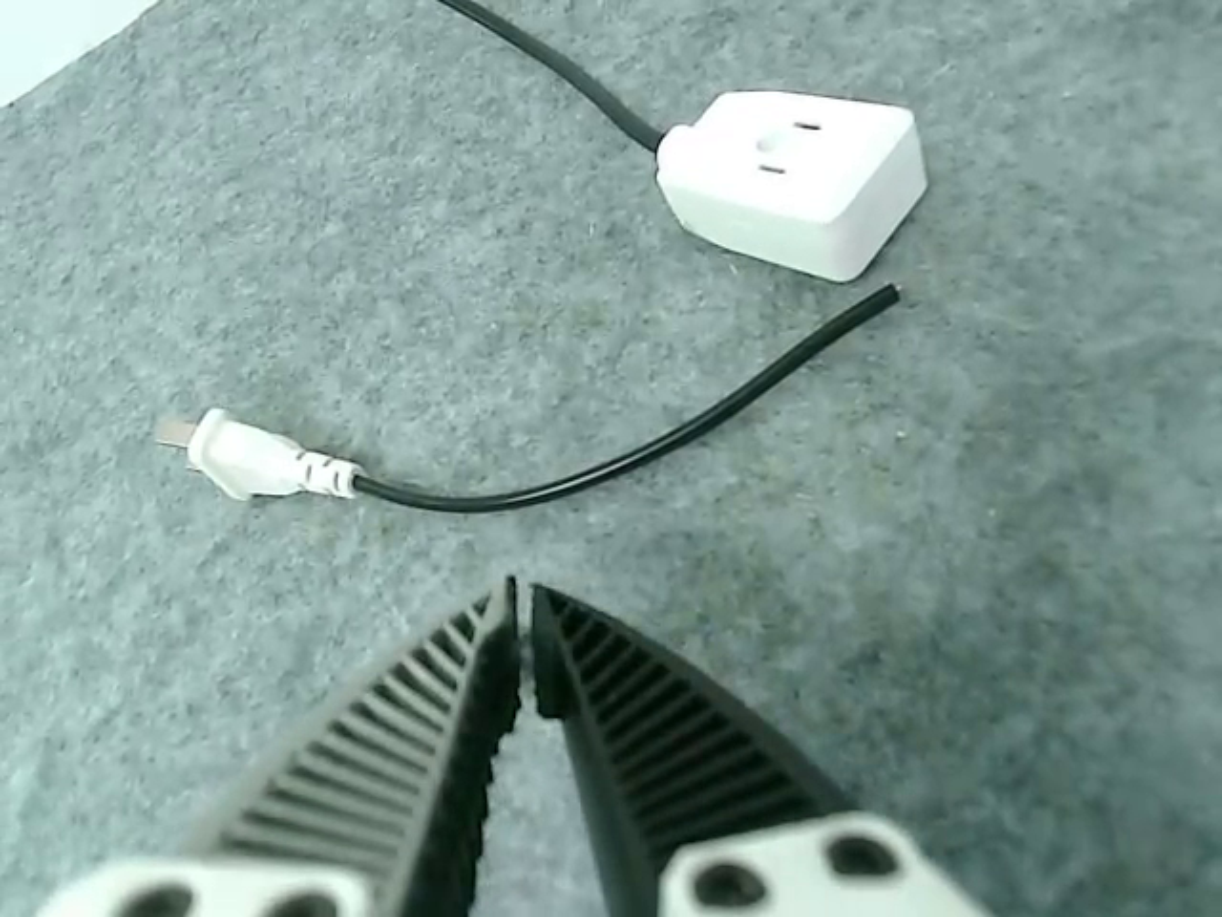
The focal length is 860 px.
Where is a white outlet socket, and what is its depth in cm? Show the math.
Location: (793, 172)
Endpoints: (658, 166), (917, 200)
Apparent span = sqrt((917 - 658)^2 + (200 - 166)^2) = 261 px
True span: about 5.2 cm
Depth = focal length * true span / apparent span = 860 * 5.2 / 261 = 17.1 cm
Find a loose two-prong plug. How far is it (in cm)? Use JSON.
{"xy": [239, 457], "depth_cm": 20.6}
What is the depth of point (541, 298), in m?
0.204
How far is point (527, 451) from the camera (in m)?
0.190
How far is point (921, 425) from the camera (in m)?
0.160
